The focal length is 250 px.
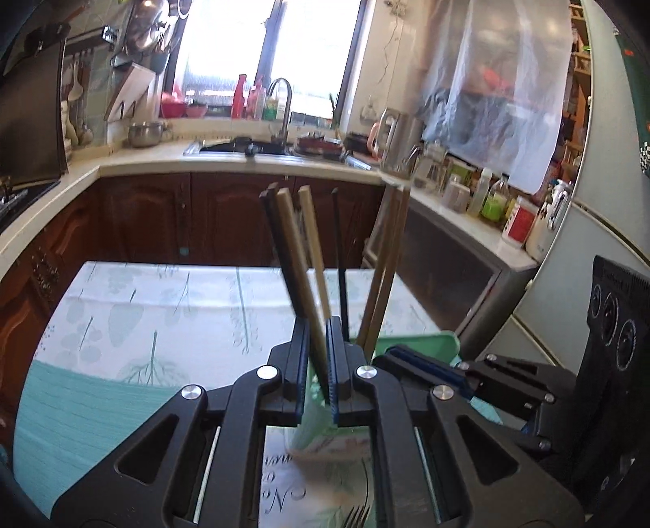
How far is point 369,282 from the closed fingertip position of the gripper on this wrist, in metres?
0.349

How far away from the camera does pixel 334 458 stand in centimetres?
17.7

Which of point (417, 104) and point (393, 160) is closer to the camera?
point (393, 160)

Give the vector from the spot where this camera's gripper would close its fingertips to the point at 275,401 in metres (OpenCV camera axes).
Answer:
(-0.013, 0.008, -0.066)

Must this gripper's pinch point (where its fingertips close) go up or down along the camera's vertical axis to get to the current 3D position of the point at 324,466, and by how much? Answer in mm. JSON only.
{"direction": "down", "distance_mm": 162}

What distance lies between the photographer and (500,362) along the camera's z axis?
10.4cm

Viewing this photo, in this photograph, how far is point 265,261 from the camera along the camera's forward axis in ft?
3.050

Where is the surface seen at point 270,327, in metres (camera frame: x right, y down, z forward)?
(-0.067, 0.094, 0.326)

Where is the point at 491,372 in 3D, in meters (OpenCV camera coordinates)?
(0.089, 0.060, 0.097)

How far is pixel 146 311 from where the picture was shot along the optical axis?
0.930ft

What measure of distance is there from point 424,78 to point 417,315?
136.6 cm

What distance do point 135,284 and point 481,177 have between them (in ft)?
3.436

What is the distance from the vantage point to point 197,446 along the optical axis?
45 millimetres

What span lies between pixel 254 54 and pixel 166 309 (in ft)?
4.585

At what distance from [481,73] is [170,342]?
1488 millimetres

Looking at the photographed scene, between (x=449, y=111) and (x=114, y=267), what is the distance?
1413mm

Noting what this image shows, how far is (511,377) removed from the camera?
9.1 cm

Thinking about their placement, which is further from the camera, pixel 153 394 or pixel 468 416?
pixel 153 394

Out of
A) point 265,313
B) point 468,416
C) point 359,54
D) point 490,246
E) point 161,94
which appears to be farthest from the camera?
point 359,54

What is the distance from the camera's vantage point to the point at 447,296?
2.193ft

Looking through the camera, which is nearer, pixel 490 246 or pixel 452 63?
pixel 490 246

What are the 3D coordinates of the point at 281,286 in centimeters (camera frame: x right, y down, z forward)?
(-6.4, 4.7, 40.4)

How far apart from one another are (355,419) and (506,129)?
1197 millimetres

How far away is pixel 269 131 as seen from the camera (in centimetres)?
112.1

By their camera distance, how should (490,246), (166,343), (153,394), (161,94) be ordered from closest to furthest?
1. (153,394)
2. (166,343)
3. (490,246)
4. (161,94)

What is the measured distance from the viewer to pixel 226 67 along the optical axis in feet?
3.250

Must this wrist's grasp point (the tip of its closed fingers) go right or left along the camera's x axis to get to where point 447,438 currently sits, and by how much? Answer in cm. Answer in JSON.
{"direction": "right", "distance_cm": 3.1}
